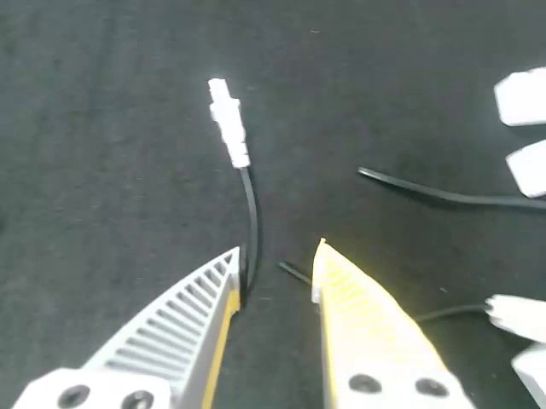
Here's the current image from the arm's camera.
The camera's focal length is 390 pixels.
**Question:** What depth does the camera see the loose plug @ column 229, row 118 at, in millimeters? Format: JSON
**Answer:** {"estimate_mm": 230}

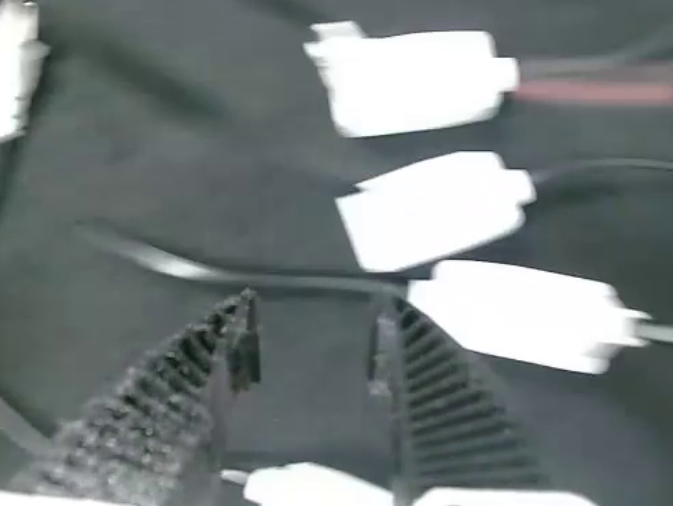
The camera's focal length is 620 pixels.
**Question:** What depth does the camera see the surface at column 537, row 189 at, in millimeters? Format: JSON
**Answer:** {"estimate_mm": 221}

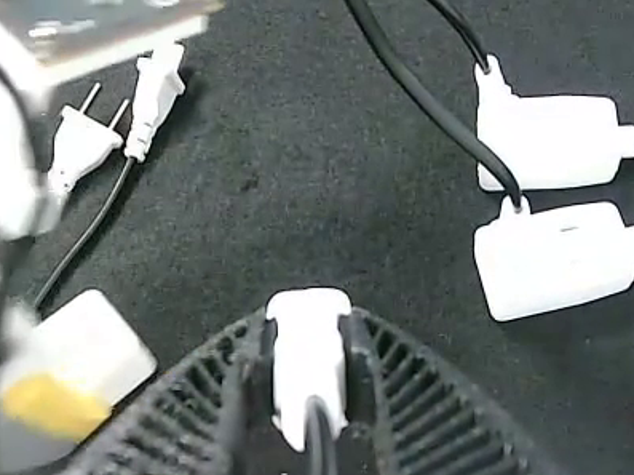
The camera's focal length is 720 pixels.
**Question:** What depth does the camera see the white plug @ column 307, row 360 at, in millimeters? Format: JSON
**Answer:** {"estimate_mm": 119}

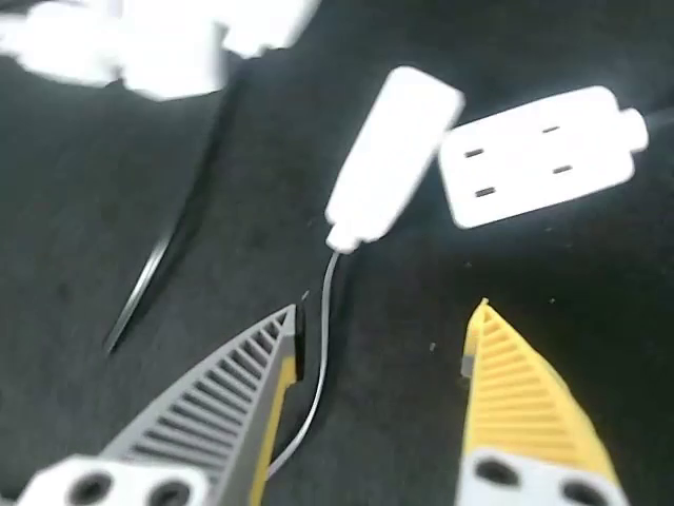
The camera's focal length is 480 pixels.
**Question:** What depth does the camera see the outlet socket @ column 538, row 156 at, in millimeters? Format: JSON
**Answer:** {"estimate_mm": 136}

